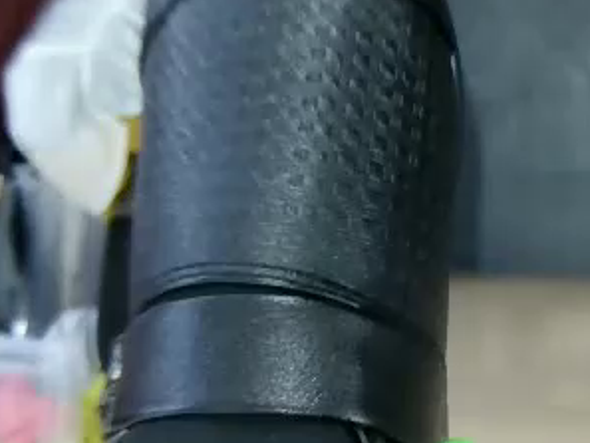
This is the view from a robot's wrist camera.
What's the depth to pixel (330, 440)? Depth: 4.5 inches.
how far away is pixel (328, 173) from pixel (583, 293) That's roughly 9.5 inches.
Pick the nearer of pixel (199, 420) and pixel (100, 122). It's pixel (199, 420).
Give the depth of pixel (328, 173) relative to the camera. Around 5.3 inches.
